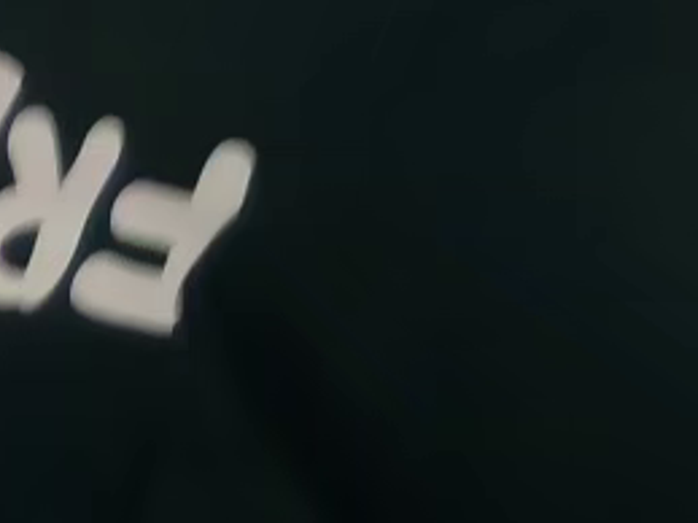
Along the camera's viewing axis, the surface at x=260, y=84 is 39.4 cm out.
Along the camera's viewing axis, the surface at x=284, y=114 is 38.7 cm out.
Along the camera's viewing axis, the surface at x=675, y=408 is 32.2 cm out.
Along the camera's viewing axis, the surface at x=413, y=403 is 34.0 cm out.
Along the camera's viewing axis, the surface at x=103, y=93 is 40.9 cm out.
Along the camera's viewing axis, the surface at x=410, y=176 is 36.7 cm out.
